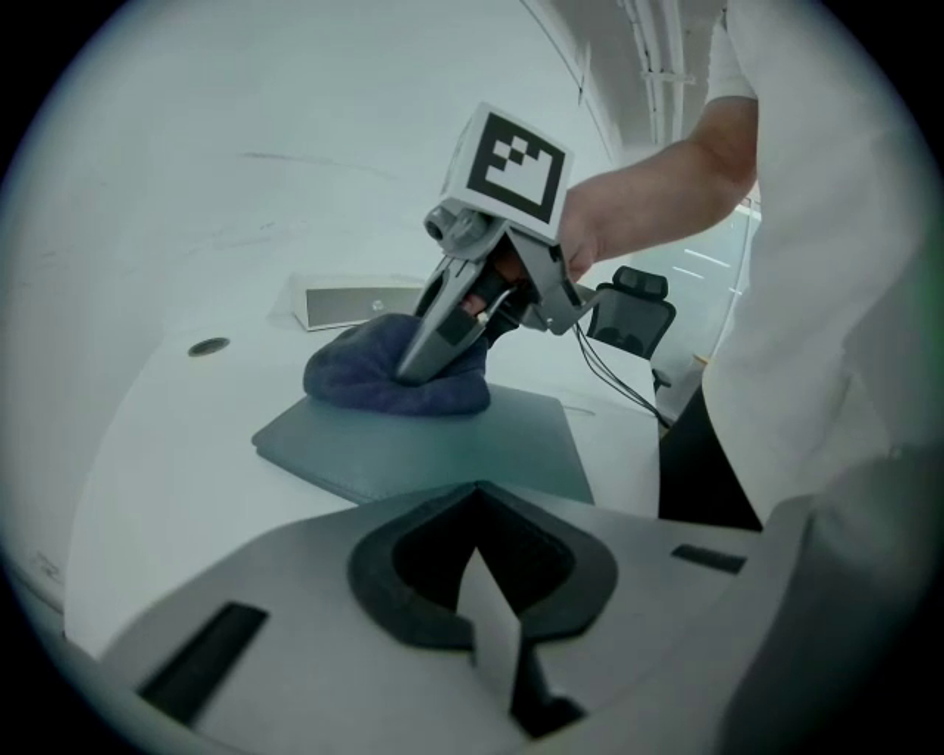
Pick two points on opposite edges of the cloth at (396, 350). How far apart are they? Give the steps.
Real span: about 7.6 cm
Opposite edges: (396, 314), (396, 415)
Apparent span = 415 - 314 = 101 px
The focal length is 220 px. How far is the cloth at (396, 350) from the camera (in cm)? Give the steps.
Depth = focal length * real span / apparent span = 220 * 7.6 / 101 = 16.6 cm
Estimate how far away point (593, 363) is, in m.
0.39
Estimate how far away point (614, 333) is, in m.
1.33
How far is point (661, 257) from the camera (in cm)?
156.9
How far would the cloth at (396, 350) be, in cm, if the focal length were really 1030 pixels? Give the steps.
Depth = focal length * real span / apparent span = 1030 * 7.6 / 101 = 77.5 cm
